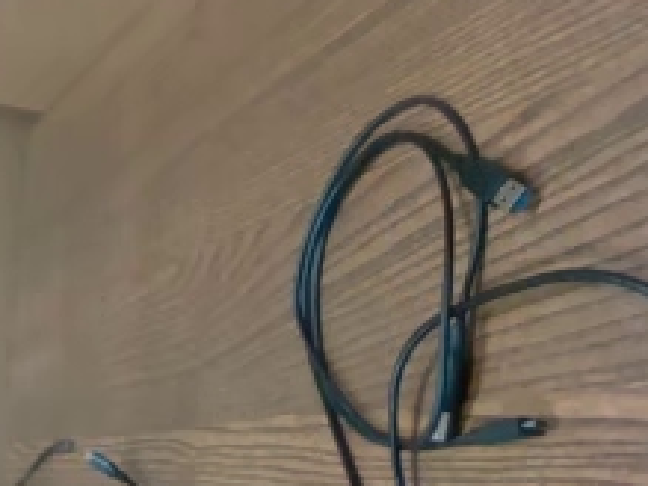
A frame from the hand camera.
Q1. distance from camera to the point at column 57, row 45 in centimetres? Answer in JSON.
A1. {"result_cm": 94.2}

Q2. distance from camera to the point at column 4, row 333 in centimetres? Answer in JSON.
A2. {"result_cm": 110.5}

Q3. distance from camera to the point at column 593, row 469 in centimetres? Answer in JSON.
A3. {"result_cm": 37.6}

